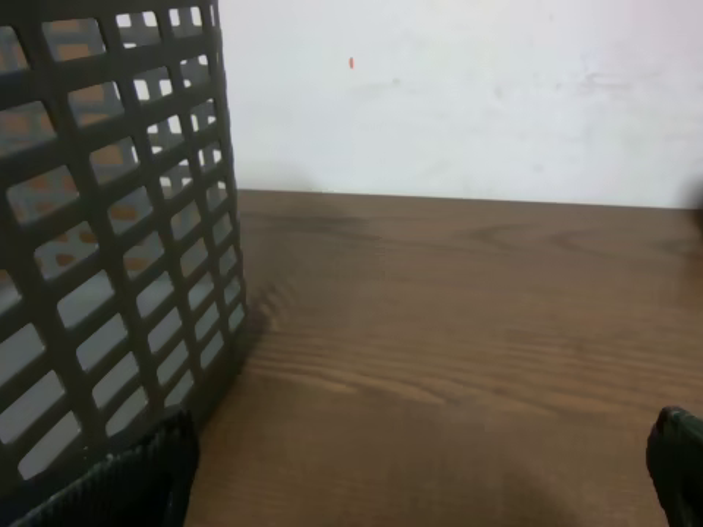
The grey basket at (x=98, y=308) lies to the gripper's left.
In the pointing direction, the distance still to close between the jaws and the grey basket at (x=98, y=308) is 9.5 cm.
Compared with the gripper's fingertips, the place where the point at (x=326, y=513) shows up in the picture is lower.
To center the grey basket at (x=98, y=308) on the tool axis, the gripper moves 13.1 cm to the left and 2.9 cm down.
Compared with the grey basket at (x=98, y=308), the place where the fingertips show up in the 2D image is lower.
